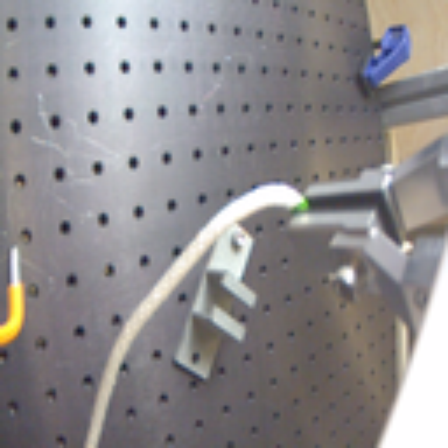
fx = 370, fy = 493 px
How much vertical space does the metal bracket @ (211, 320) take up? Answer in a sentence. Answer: Its top is 0.029 metres up.
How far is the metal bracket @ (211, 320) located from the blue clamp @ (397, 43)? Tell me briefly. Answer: approx 0.342 metres
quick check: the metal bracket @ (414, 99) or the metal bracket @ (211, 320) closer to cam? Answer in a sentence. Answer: The metal bracket @ (211, 320) is in front.
